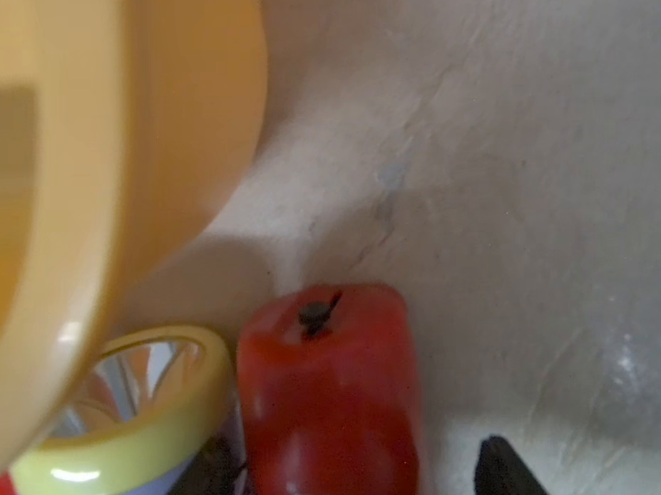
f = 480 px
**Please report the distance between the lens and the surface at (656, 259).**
0.098 m

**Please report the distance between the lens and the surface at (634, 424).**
0.109 m

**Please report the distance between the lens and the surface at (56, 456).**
0.093 m

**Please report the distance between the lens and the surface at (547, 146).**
0.097 m

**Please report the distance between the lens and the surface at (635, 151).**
0.093 m

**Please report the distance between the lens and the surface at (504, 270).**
0.107 m

